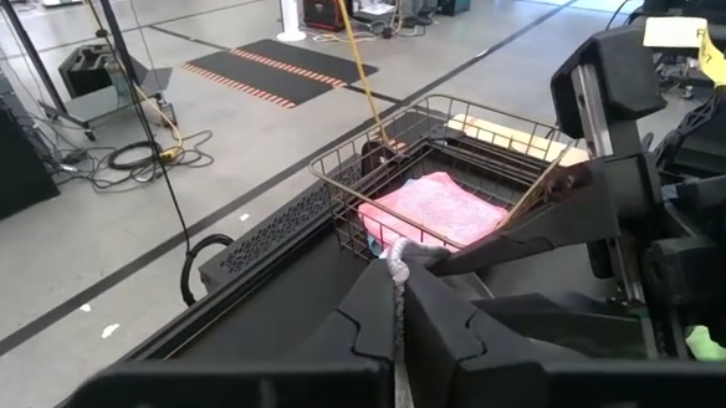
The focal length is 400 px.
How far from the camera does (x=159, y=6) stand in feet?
16.581

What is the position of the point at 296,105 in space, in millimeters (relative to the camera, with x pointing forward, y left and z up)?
(2814, 466, 689)

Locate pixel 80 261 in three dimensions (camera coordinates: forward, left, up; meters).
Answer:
(1.664, 1.193, -0.244)

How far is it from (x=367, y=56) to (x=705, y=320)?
145.88 inches

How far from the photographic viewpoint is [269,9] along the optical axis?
15.947 feet

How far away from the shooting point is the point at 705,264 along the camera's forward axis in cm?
14.6

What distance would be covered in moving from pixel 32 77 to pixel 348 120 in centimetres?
213.3

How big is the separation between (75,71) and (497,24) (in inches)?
153.90

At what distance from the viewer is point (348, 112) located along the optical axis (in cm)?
271.3

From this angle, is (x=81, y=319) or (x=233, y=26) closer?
(x=81, y=319)

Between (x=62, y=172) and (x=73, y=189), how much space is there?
0.141 meters

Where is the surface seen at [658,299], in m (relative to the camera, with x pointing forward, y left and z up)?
(0.159, -0.118, -0.038)

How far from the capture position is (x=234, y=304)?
1.495 feet

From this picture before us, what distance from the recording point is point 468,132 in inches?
30.45

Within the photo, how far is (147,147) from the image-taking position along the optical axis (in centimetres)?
239.1

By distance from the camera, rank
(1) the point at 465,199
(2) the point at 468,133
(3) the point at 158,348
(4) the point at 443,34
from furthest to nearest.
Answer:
1. (4) the point at 443,34
2. (2) the point at 468,133
3. (1) the point at 465,199
4. (3) the point at 158,348

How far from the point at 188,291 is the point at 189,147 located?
4.300ft

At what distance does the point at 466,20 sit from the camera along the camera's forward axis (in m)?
4.479

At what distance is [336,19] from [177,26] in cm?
179.8

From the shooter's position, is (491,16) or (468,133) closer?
(468,133)

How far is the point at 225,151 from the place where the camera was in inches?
92.85

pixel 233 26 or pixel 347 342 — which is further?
pixel 233 26

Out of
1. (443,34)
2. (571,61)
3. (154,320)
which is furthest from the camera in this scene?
(443,34)
